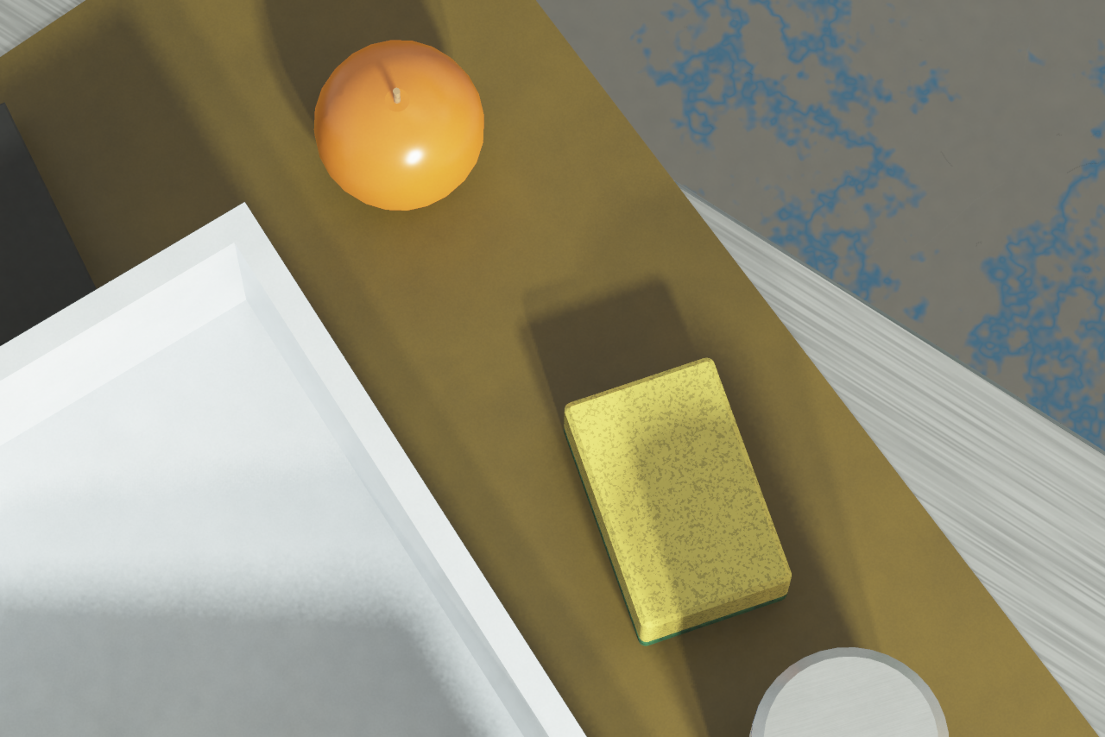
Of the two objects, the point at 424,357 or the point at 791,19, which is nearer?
the point at 424,357

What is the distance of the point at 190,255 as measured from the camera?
1599 mm

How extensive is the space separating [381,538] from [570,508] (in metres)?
0.07

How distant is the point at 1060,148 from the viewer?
2391 millimetres

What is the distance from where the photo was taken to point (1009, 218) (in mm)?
2380

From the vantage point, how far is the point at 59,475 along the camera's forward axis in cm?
165.2

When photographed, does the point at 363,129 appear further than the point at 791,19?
No

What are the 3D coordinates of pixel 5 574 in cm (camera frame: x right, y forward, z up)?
(-19.7, 164.2, -7.4)

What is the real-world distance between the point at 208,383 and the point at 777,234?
2.492 feet

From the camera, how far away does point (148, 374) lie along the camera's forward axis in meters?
1.66

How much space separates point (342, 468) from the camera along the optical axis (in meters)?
1.65

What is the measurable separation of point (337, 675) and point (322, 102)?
0.680ft

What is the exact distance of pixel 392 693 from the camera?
163.2cm

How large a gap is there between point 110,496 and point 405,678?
127 mm

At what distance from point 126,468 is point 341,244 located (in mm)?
115

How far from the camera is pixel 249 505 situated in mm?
1650

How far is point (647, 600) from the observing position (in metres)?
1.61

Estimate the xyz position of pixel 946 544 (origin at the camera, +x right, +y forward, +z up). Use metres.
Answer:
(0.143, 1.651, -0.064)

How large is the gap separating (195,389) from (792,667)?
271mm

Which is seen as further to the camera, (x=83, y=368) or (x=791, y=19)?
(x=791, y=19)

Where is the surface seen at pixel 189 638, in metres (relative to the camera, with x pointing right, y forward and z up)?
(-0.130, 1.636, -0.097)
